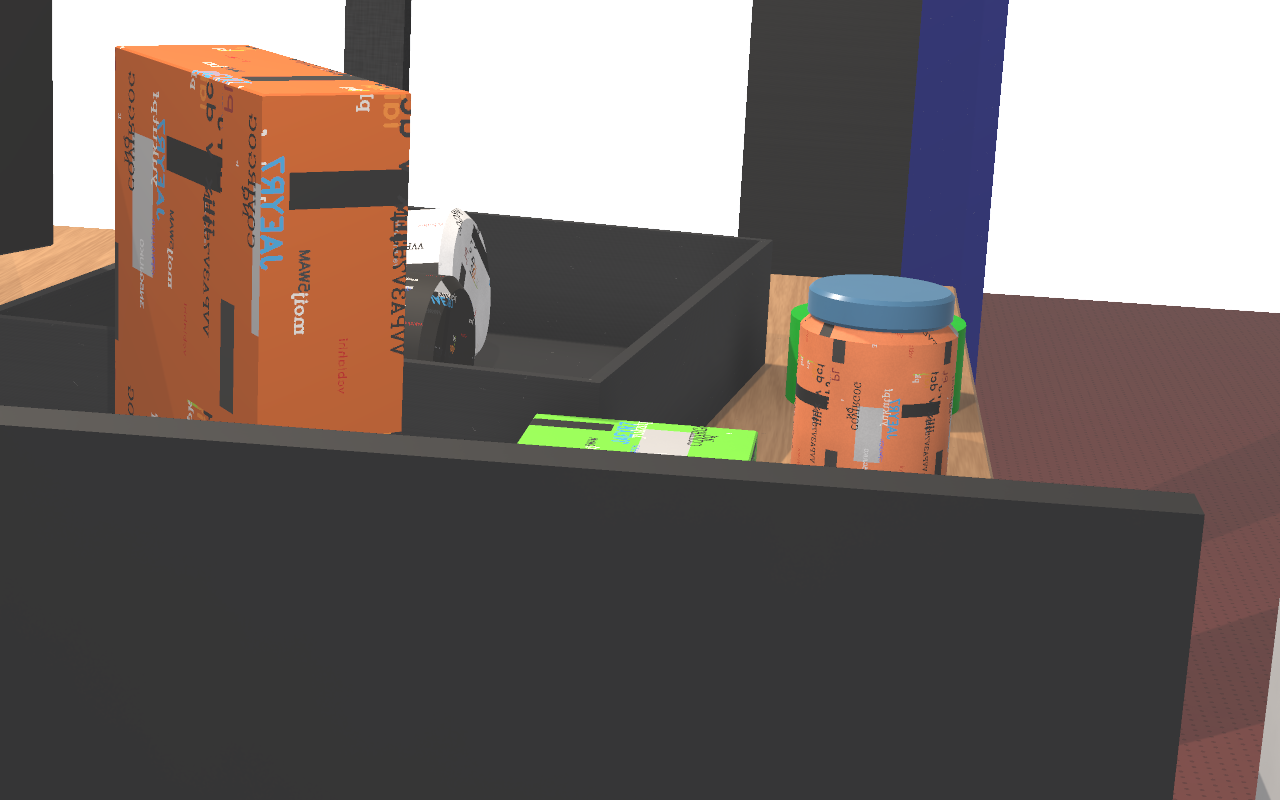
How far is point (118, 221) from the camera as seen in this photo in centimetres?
103.7

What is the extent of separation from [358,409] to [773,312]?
69.0 cm

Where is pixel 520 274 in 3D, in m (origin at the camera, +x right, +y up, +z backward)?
(-0.072, 0.076, -1.463)

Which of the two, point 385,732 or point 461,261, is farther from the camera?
point 461,261

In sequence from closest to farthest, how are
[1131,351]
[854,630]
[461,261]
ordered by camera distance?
[854,630], [461,261], [1131,351]

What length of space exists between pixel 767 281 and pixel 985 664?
31.55 inches

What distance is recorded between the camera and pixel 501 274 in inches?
57.72

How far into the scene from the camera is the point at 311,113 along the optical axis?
2.945ft

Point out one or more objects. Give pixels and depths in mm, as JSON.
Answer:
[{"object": "box", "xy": [258, 239], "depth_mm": 900}]

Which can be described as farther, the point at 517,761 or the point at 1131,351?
the point at 1131,351

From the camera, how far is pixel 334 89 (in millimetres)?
911

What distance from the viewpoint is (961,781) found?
64.3 centimetres

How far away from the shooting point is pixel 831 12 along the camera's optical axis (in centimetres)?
241.5

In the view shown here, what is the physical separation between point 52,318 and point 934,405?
0.430m

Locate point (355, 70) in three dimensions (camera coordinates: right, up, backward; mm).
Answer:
(-460, 532, -3897)

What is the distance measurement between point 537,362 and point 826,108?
3.607 feet

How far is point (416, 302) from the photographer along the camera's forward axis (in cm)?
119.1

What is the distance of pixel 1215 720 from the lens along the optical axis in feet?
9.853
